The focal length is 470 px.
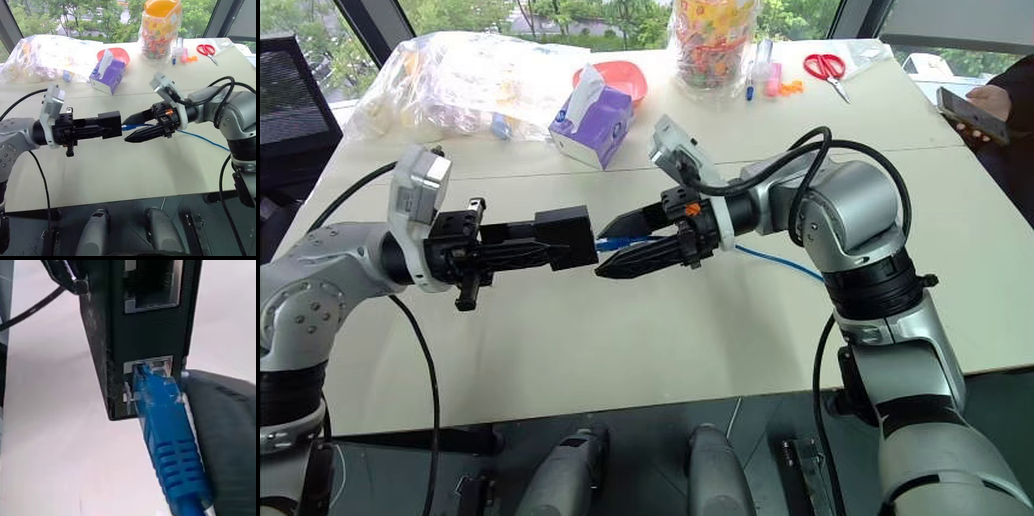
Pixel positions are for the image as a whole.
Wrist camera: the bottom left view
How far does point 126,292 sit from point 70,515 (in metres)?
0.172

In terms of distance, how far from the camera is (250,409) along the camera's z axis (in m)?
0.078

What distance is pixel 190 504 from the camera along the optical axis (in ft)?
0.284

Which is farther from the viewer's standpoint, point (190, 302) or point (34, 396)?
point (34, 396)

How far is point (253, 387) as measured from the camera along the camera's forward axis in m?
0.087

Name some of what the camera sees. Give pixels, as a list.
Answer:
- blue Ethernet cable [170, 435]

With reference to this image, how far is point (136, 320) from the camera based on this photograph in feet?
0.349

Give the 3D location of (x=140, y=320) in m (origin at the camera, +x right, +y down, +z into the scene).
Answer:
(0.003, -0.015, 0.106)

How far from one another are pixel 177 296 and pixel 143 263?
0.012 metres

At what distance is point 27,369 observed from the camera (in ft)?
1.072

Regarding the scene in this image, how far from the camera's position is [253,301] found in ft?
1.024

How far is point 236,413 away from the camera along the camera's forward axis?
3.15 inches

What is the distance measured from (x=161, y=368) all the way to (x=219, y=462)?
1.46 inches

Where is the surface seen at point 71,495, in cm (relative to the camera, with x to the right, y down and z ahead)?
(-3.1, 5.8, 25.3)

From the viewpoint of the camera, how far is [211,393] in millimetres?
89

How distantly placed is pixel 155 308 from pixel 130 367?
0.69 inches
